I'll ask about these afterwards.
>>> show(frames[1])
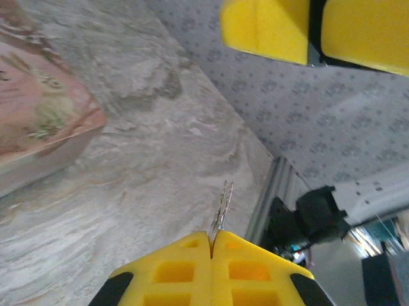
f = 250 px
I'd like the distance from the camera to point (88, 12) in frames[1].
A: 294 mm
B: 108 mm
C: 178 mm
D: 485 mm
D
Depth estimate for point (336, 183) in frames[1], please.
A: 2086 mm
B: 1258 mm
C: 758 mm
C
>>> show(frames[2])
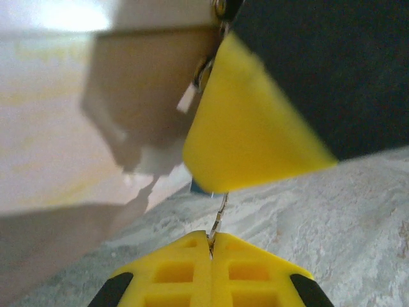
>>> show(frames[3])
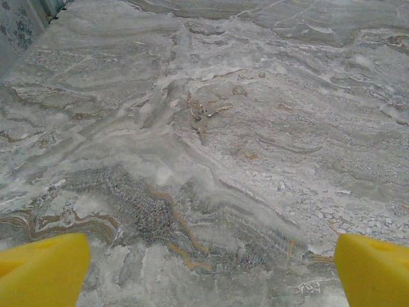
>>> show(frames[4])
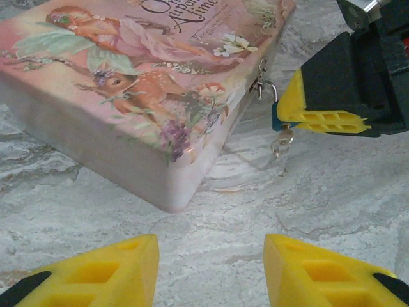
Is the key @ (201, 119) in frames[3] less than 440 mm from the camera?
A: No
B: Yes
B
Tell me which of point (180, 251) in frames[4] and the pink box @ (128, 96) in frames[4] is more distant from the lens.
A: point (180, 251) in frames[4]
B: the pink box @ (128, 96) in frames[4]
A
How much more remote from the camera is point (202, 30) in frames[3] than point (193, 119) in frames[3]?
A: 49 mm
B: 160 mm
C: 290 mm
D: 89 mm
D
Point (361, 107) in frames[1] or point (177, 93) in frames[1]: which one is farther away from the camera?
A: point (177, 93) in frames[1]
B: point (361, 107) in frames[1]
B
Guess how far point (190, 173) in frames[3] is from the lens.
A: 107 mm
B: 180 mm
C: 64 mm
B
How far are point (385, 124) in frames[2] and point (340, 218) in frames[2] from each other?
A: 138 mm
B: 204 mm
B
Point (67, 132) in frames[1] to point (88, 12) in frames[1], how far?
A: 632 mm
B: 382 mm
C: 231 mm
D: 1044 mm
B
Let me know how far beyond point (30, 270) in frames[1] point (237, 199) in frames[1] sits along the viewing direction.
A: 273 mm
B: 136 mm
A
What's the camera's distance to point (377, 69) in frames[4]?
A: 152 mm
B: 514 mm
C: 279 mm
A
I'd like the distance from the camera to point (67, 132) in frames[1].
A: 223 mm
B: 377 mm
A
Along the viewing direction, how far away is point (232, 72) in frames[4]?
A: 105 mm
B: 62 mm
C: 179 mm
C
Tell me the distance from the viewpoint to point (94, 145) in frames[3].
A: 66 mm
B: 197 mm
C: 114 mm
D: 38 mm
B
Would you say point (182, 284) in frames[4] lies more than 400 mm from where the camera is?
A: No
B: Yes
A
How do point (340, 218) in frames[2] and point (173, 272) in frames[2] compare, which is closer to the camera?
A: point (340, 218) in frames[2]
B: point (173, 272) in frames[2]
B
